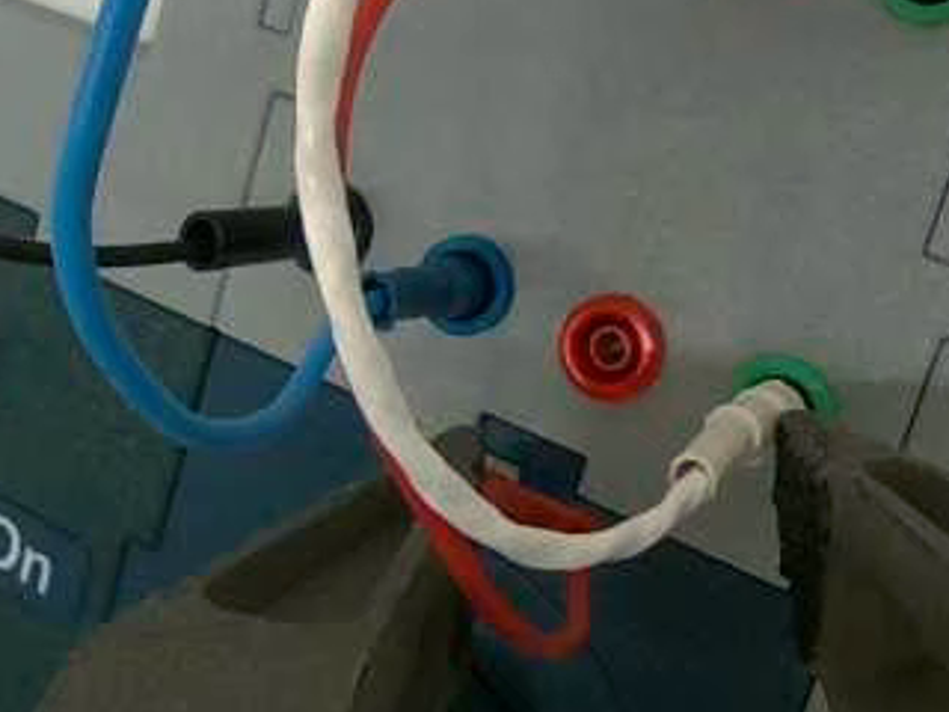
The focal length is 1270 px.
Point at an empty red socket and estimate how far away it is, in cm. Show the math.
Location: (612, 345)
Endpoints: (559, 347), (665, 347)
Size in the image = 665 − 559 = 106 px
Physical size ≈ 1.4 cm
Distance = focal length × physical size / size in the image = 1270 × 1.4 / 106 = 16.8 cm
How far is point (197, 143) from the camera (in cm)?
18.9
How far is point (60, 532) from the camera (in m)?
0.20
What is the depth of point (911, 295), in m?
0.15
